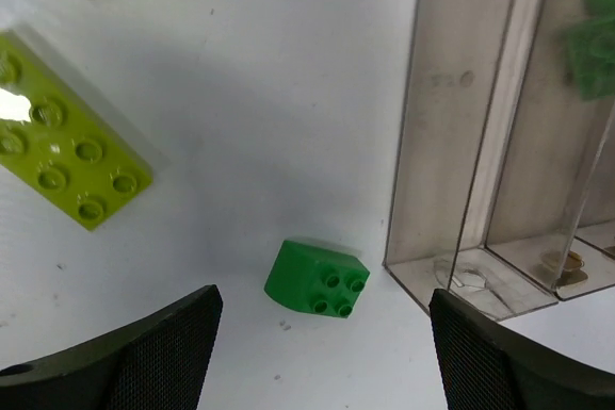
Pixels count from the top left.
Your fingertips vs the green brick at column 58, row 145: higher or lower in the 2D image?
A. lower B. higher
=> A.
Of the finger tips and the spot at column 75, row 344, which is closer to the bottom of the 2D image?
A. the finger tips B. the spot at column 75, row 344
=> B.
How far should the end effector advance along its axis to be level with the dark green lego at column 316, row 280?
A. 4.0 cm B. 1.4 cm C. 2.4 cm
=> A.
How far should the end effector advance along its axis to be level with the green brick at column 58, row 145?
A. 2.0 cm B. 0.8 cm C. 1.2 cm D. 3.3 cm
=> D.
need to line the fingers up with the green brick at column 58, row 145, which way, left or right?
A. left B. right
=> A.
